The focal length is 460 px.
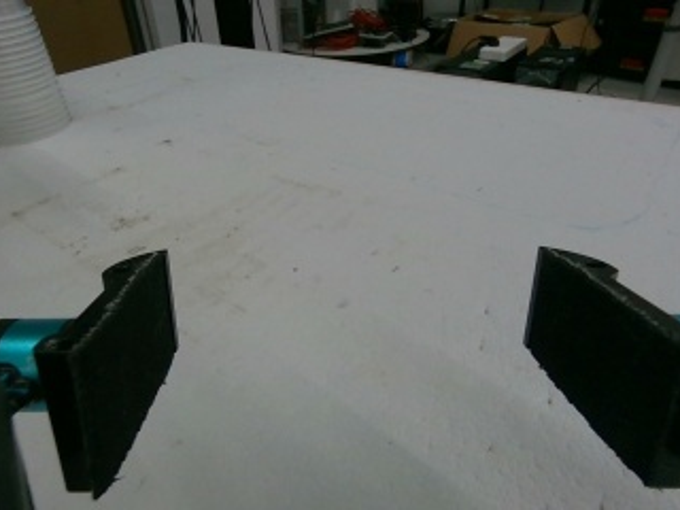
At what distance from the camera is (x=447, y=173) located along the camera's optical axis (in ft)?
0.91

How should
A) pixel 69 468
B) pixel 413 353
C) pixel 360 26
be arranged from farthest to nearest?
1. pixel 360 26
2. pixel 413 353
3. pixel 69 468

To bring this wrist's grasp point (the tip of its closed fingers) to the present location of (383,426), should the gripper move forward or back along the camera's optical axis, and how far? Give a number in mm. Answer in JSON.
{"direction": "forward", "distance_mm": 31}

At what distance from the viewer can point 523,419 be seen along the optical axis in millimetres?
145

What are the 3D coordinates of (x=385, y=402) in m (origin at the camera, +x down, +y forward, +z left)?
(0.048, 0.150, -0.014)

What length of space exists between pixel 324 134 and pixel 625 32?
243.4cm

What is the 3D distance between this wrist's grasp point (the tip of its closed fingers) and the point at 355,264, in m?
0.10

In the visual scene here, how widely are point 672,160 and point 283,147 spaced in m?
0.23

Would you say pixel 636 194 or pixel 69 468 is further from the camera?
pixel 636 194

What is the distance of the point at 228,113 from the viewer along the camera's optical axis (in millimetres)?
378

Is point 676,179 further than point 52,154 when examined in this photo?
No

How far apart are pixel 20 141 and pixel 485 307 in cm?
36.7

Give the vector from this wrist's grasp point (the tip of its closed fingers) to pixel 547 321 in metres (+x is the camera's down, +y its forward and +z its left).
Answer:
(0.005, -0.014, -0.043)

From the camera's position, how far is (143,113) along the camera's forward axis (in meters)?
0.39

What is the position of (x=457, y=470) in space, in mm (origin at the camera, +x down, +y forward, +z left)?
(61, 132, -33)

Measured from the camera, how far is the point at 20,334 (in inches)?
2.72

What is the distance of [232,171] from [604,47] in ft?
8.24

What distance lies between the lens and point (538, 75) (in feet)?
4.74

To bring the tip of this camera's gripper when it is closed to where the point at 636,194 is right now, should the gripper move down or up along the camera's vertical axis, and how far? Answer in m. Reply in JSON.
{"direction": "up", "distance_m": 0.040}

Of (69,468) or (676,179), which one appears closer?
(69,468)

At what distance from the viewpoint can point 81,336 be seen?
0.06 m

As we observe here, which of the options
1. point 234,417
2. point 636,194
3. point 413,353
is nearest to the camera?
point 234,417

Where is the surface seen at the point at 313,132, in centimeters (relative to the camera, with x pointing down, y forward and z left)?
(-9.0, 33.7, 2.0)

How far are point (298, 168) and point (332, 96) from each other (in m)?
0.14

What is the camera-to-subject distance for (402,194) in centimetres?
25.9

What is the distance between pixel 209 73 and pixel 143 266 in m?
0.47

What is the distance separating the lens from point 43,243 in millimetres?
228
